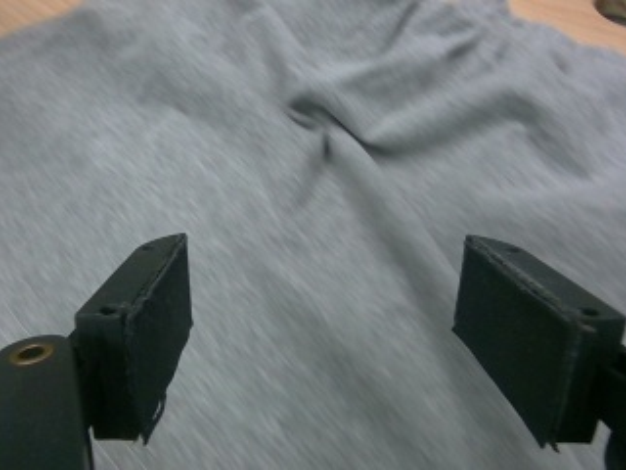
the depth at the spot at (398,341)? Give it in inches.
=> It's about 6.5 in away.
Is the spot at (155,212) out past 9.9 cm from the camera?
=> yes
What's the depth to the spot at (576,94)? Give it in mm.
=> 254 mm or so.
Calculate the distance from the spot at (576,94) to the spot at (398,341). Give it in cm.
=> Approximately 19.2 cm.
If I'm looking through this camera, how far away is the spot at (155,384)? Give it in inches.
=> The depth is 3.0 in.
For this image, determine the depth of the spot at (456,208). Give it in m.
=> That's 0.204 m.
